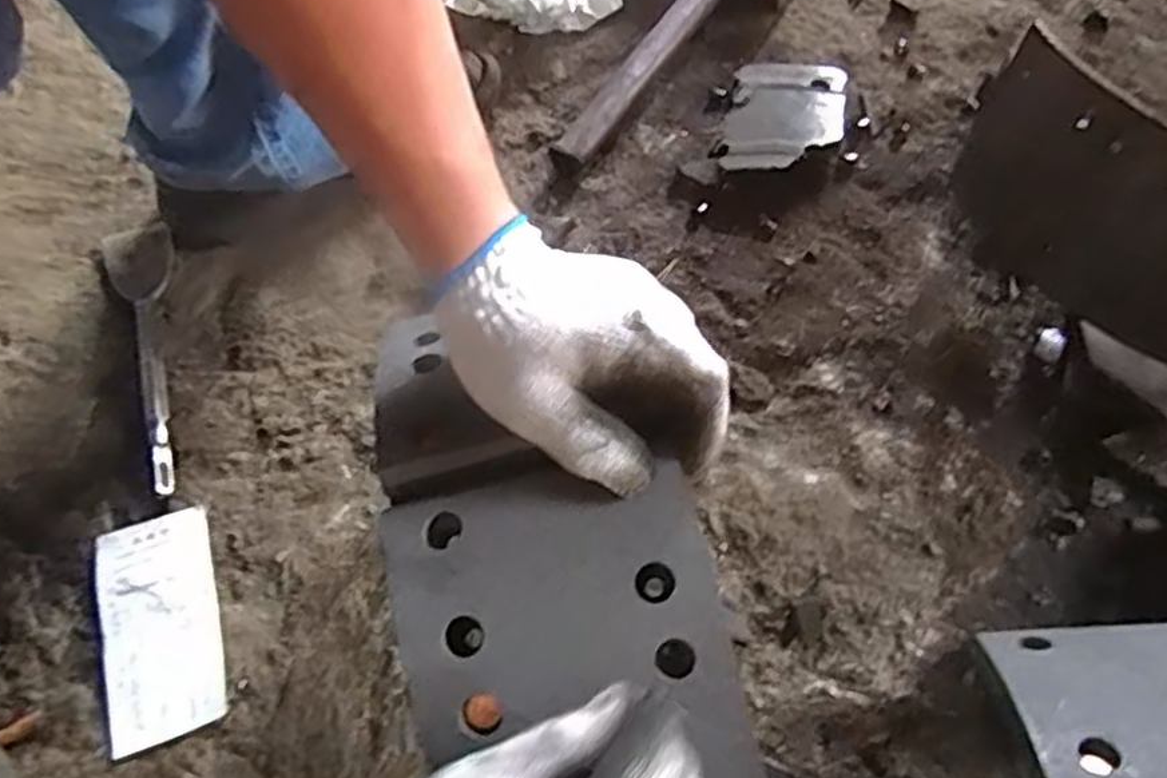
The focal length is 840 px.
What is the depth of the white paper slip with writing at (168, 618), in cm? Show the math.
Edge pixels: (151, 518), (172, 742)
Physical size ≈ 13.4 cm
Apparent size = √((172 - 151)² + (742 - 518)²) = 225 px
Depth = focal length · physical size / apparent size = 840 · 13.4 / 225 = 50.0 cm
